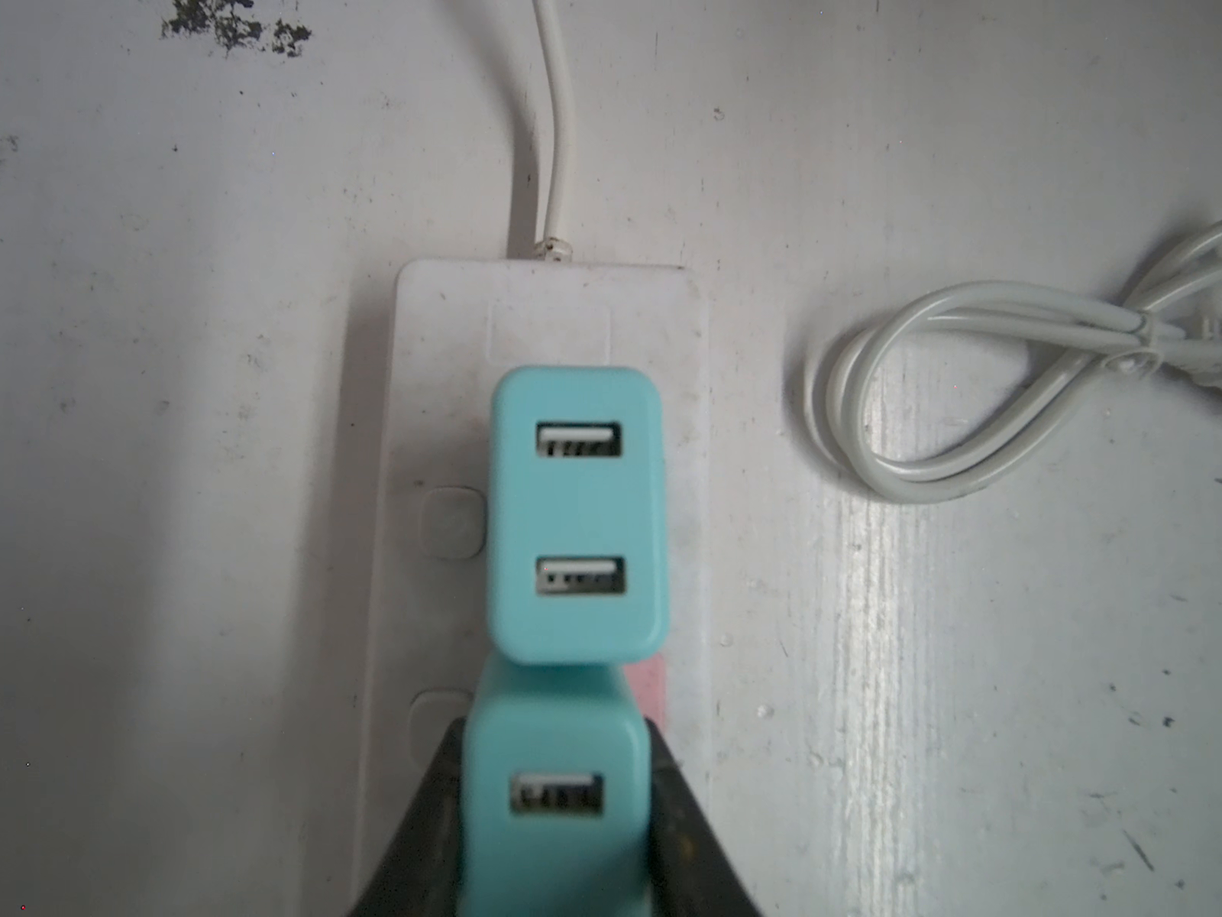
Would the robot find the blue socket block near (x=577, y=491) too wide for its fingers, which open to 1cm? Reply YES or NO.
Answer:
YES
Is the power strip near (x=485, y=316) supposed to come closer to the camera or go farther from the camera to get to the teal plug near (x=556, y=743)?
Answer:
closer
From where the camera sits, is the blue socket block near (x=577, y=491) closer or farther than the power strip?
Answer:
closer
